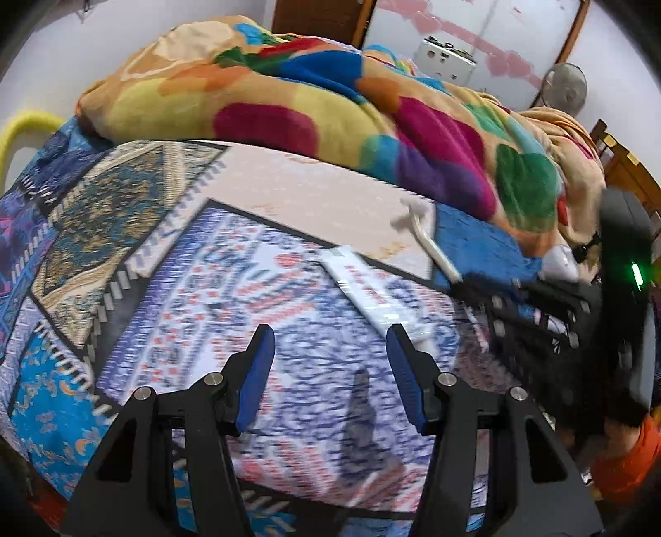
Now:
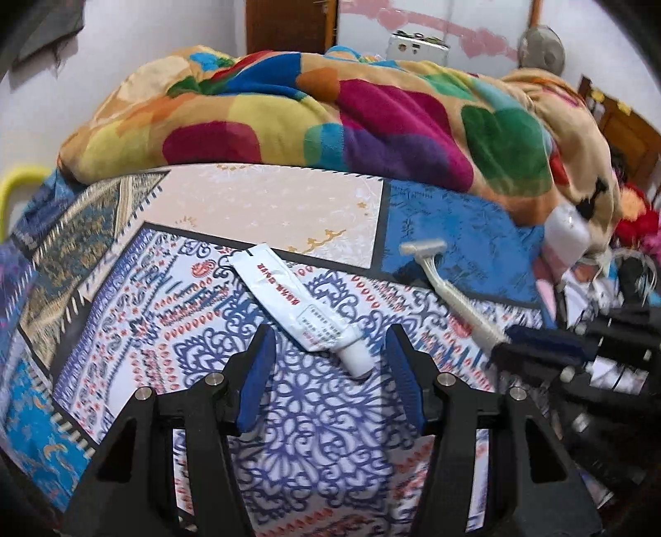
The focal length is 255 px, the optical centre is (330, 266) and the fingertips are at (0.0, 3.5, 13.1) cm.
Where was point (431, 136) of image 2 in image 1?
[471, 169]
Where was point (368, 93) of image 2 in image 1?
[424, 115]
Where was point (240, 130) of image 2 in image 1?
[302, 121]
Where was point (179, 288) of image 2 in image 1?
[266, 276]
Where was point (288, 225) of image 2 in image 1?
[364, 231]
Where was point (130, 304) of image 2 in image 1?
[205, 287]
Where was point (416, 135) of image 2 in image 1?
[459, 166]
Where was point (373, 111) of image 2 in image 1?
[426, 134]
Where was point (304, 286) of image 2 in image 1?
[384, 289]
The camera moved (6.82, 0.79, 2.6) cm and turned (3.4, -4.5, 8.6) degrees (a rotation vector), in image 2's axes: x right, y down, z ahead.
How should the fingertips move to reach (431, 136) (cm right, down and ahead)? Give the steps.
In image 1: (471, 169)
Lens distortion: too large to triangulate
Estimated depth ≈ 23.4 cm
Right of the camera ≈ 10.9 cm
Down from the camera ≈ -14.1 cm
From the fingertips = (right, down, depth) - fingertips = (10.9, -14.1, 23.4) - (0.0, 3.5, 13.1) = (10.9, -17.6, 10.3) cm
Between the fingers? no
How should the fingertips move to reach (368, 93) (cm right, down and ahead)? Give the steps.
In image 1: (424, 115)
Lens distortion: too large to triangulate
Estimated depth ≈ 24.5 cm
Right of the camera ≈ 4.4 cm
Down from the camera ≈ -20.3 cm
From the fingertips = (right, down, depth) - fingertips = (4.4, -20.3, 24.5) - (0.0, 3.5, 13.1) = (4.4, -23.8, 11.4) cm
Between the fingers? no
